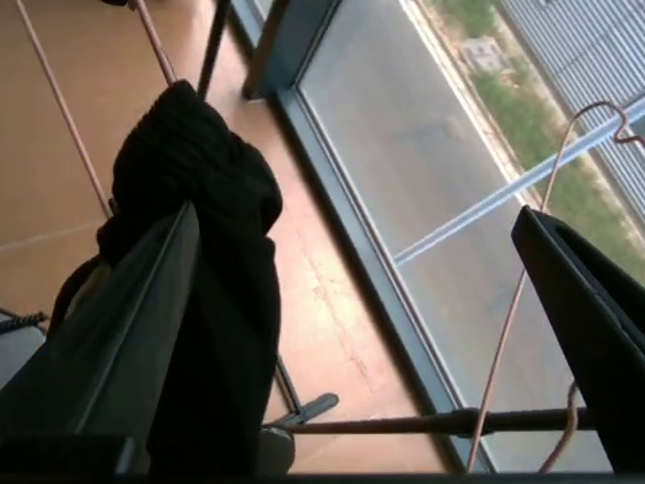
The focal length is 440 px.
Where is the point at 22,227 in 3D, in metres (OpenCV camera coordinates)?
(-0.705, -0.033, 1.013)

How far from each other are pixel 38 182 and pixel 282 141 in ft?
2.12

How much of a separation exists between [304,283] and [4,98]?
90.8 cm

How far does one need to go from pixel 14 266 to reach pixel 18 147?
315mm

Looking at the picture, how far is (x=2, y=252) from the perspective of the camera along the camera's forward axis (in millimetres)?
982

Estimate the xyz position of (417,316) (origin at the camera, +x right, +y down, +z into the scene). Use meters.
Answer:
(0.263, 0.208, 1.214)

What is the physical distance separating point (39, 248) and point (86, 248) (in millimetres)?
99

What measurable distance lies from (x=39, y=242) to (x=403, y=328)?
94.2 cm

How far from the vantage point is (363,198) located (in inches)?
50.68

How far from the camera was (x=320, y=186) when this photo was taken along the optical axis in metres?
1.27

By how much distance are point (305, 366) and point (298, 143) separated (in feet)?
2.07

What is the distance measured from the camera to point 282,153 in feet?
4.22

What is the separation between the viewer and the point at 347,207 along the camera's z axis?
126.9cm

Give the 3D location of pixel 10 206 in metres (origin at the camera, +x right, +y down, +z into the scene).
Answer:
(-0.740, -0.085, 1.022)

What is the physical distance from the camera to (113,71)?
1.24 meters

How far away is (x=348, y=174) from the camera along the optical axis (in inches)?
51.10

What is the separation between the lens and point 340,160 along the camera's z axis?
1.29 m

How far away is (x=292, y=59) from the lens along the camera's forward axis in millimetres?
1192
